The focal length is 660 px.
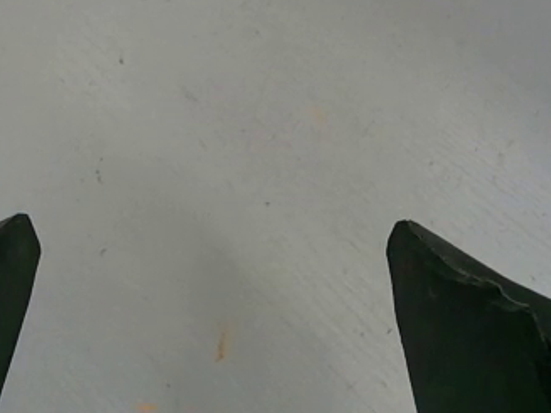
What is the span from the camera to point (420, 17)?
11.94 inches

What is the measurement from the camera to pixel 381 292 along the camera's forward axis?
0.886 ft

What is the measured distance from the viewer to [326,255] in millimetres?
275

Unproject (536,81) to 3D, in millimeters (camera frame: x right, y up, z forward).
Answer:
(115, 55, 294)

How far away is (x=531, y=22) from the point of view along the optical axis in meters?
0.30

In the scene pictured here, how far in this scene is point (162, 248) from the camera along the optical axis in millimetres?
276

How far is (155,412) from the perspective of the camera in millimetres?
259

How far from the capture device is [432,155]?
0.936ft

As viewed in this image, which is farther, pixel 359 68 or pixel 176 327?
pixel 359 68

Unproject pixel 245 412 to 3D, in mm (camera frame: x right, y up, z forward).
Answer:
(-12, -79, 259)

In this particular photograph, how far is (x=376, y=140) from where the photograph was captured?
28.7 centimetres

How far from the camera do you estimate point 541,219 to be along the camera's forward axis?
0.28 m

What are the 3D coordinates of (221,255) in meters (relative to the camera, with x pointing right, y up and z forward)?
(-0.023, -0.020, 0.275)

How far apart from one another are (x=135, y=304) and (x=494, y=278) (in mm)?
186

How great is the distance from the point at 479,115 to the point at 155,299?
0.16m

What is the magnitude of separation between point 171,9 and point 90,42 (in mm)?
41

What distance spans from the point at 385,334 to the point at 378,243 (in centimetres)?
3.6

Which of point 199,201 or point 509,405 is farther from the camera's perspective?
point 199,201

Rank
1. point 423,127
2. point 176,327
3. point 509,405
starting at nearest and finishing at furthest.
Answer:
1. point 509,405
2. point 176,327
3. point 423,127

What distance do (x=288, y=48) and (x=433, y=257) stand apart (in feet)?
0.65

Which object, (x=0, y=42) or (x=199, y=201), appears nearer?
(x=199, y=201)

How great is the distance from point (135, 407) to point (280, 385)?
0.06 meters

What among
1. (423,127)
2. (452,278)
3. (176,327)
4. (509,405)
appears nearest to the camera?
(509,405)
